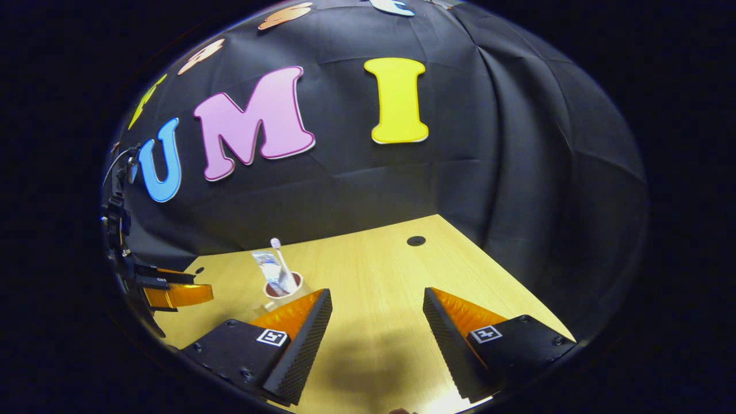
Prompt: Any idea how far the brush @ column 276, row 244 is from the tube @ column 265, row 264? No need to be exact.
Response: About 0.05 m.

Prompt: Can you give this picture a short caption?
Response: Gripper facing a cup on a wooden table

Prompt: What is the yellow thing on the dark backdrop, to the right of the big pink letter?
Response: It is a large yellow cutout of the letter I.

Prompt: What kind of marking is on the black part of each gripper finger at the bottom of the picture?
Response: A small black-and-white square tag

